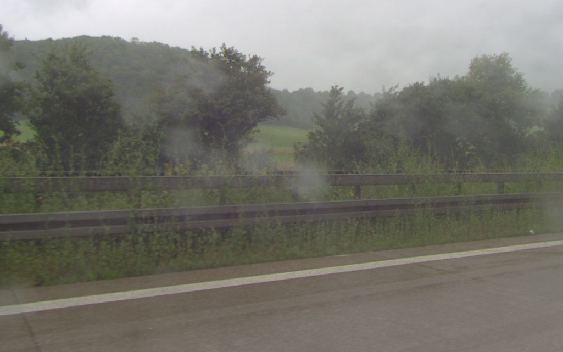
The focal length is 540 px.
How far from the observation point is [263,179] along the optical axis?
8367 millimetres

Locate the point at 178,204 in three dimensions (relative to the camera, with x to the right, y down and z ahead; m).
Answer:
(-1.42, 0.38, 7.35)

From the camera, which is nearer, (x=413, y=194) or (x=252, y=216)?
(x=252, y=216)

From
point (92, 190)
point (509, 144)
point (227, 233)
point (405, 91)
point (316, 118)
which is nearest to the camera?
point (92, 190)

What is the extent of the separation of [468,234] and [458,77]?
3784 centimetres

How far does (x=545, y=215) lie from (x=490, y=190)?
132 centimetres

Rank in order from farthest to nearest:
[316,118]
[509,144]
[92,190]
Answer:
1. [509,144]
2. [316,118]
3. [92,190]

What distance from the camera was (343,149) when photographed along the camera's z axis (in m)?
39.1

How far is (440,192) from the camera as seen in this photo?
1027 centimetres

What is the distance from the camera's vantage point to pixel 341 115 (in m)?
41.3

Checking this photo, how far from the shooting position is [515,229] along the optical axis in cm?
1076

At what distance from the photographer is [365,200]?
30.2ft

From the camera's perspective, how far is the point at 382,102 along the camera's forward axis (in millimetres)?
44904

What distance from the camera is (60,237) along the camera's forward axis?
21.1ft

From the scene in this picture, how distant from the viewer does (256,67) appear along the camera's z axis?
33189 mm

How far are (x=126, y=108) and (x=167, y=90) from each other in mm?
2756

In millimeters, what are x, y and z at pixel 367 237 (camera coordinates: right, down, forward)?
(1365, 943, 8833)

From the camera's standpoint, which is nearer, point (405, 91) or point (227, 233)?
point (227, 233)

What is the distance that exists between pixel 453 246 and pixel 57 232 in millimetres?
5828

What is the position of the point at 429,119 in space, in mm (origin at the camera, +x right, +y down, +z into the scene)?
(11850, -4386, 43946)

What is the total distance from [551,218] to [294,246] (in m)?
6.48

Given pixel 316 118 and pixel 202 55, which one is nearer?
pixel 202 55

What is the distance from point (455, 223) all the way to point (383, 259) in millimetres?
2977
